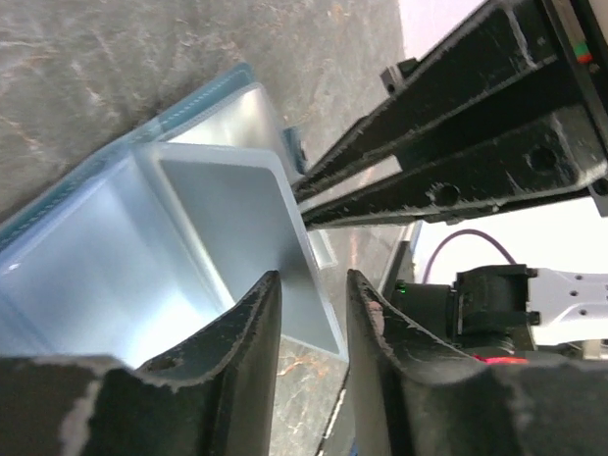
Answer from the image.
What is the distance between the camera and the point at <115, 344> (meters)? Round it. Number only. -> 0.14
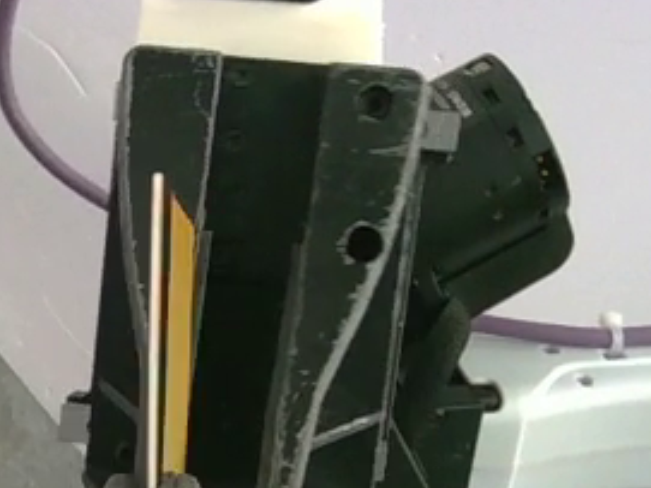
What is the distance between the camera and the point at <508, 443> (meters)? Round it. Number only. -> 0.36
